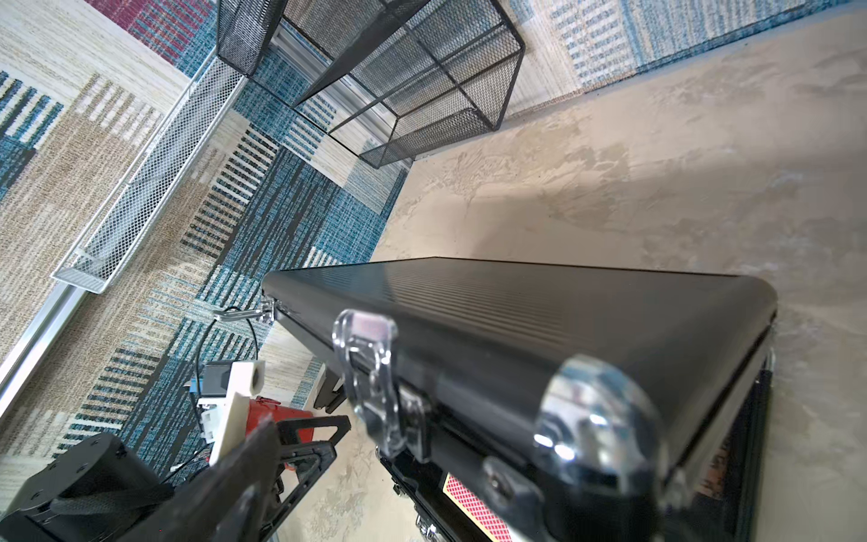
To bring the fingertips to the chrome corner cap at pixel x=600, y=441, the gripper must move 3.6 cm to the right, 2.8 cm up and 1.9 cm back.
